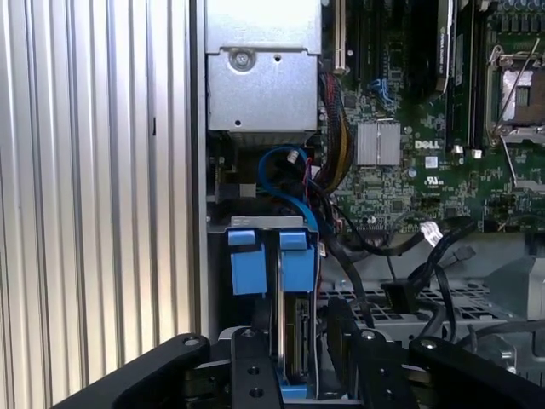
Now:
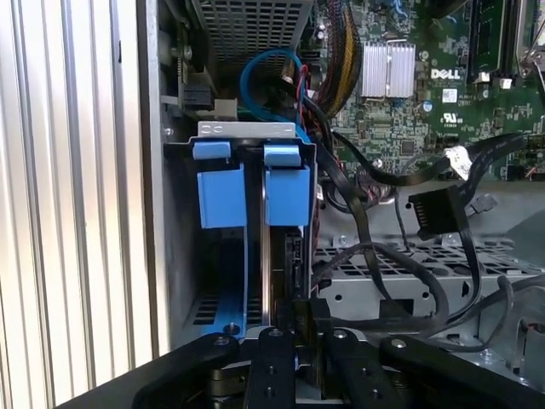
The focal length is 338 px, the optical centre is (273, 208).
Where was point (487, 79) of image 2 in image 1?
[461, 151]
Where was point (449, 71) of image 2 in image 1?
[430, 142]
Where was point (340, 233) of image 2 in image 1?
[341, 278]
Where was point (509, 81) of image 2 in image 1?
[480, 152]
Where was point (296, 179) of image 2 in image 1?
[304, 257]
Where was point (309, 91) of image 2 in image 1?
[313, 168]
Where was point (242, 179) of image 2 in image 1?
[263, 255]
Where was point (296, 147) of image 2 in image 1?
[304, 234]
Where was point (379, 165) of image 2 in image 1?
[373, 221]
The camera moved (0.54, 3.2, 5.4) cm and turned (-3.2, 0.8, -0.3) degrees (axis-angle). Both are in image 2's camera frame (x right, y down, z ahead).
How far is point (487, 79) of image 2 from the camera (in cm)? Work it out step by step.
Same point in image 1: (461, 151)
Lens distortion: small
Corrected for the turn = (461, 151) rotated by (3.2, -0.8, 0.3) degrees = (457, 133)
Shift in y = 133 − 79 = 54 px
Pixels from centre = 133 − 208 = -75 px
Depth = (focal length × move down − pixels from centre × move ahead) / shift = (338 × 3.2 − (-75) × 5.4) / 54 = (1081.6 − (-405)) / 54 = 1486.6 / 54 = 27.5 cm
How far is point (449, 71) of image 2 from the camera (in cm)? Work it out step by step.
Same point in image 1: (430, 142)
Lens distortion: small
Corrected for the turn = (430, 142) rotated by (3.2, -0.8, 0.3) degrees = (427, 123)
Shift in y = 123 − 71 = 52 px
Pixels from centre = 123 − 208 = -85 px
Depth = (focal length × move down − pixels from centre × move ahead) / shift = (338 × 3.2 − (-85) × 5.4) / 52 = (1081.6 − (-459)) / 52 = 1540.6 / 52 = 29.6 cm
